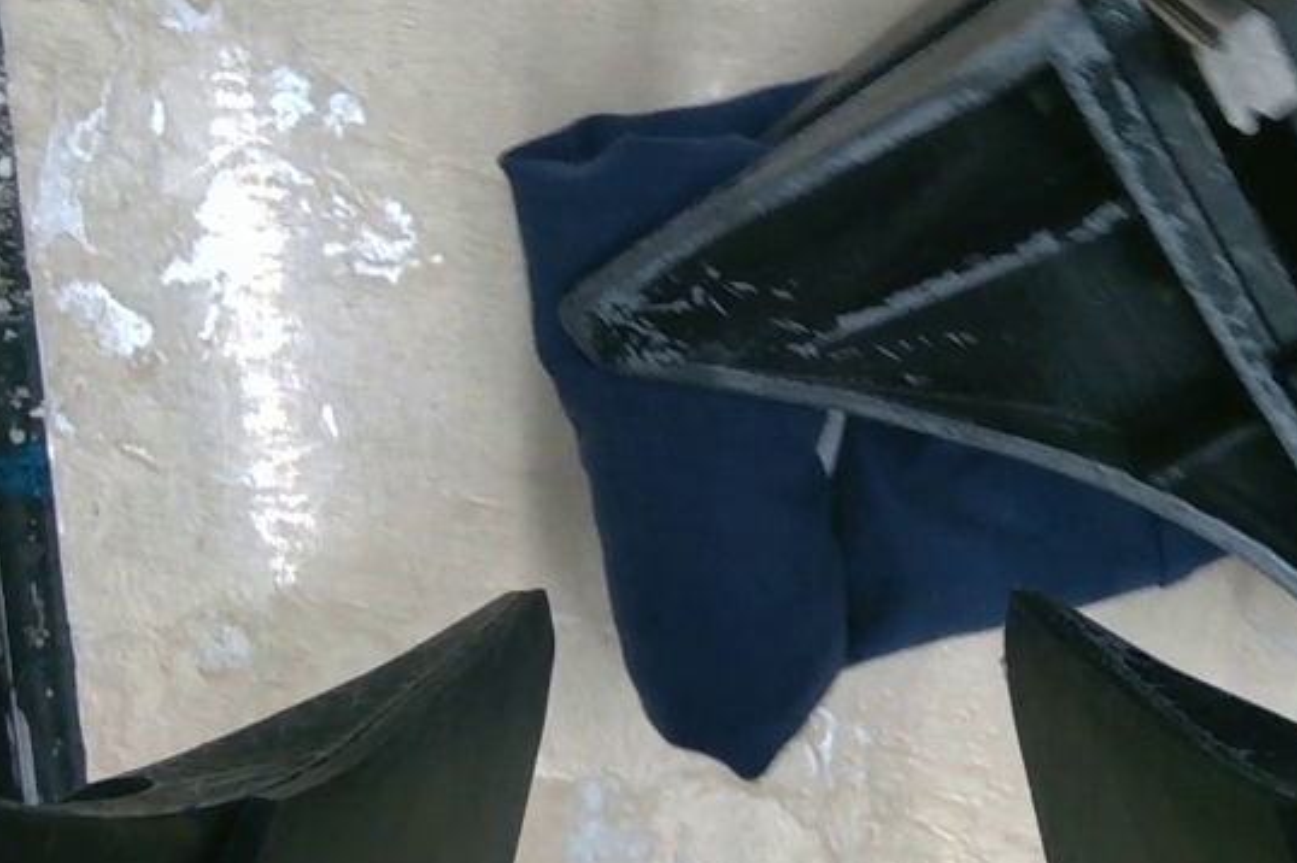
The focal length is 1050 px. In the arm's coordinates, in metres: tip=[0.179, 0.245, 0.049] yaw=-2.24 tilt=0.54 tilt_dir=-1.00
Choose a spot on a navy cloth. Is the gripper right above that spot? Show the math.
Navy cloth: at (791, 570)
Going straight down, the gripper lands at: (761, 574)
Offset right in the picture ≈ 0.006 m
Offset up in the picture ≈ -0.001 m
Picture right, in the arm's axes = (cos(yaw), sin(yaw)) = (cos(-2.24), sin(-2.24)) = (-0.620, -0.784)
Picture up, in the arm's axes = (-sin(yaw), cos(yaw)) = (0.784, -0.620)
Move = offset right · picture right + offset up · picture up = 0.006 · (-0.620, -0.784) + (-0.001) · (0.784, -0.620) = (-0.005, -0.004) m
New position = tip + move = (0.179, 0.245) + (-0.005, -0.004) = (0.174, 0.241) m
Distance to move = √((-0.005)² + (-0.004)²) = 0.006 m
Lined up (within 0.02 m)? 0.006 < 0.02, so yes
